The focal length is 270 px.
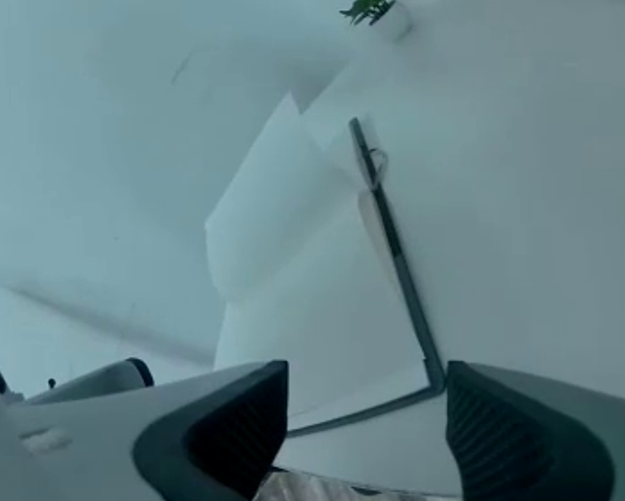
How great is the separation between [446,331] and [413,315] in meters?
0.023

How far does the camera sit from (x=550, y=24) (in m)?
0.109

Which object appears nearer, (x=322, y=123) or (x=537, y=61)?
(x=537, y=61)

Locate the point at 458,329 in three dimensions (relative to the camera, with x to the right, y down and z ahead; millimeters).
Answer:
(69, 40, 117)

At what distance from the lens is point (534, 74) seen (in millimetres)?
116

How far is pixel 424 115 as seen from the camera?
198 millimetres

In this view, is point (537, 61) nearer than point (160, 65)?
Yes

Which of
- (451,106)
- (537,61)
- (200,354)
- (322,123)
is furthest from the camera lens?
(200,354)

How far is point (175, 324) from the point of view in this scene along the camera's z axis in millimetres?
852

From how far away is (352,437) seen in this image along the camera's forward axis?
0.479 feet

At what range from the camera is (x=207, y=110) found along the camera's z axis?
25.63 inches

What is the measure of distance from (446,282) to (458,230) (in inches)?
1.21

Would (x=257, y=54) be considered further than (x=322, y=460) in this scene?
Yes

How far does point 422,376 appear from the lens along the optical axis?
0.125 m

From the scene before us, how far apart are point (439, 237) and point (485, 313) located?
0.178 feet

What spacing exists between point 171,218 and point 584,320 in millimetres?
833

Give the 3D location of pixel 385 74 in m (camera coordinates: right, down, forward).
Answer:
(0.087, -0.225, 0.296)

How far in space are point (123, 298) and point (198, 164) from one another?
474mm

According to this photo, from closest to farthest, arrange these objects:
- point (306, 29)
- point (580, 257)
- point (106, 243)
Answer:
point (580, 257) < point (306, 29) < point (106, 243)

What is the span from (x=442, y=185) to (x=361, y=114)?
0.632ft

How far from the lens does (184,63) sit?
1.931 ft

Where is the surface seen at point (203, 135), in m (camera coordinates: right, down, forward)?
(-0.295, -0.297, 0.674)

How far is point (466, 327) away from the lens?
0.114 metres
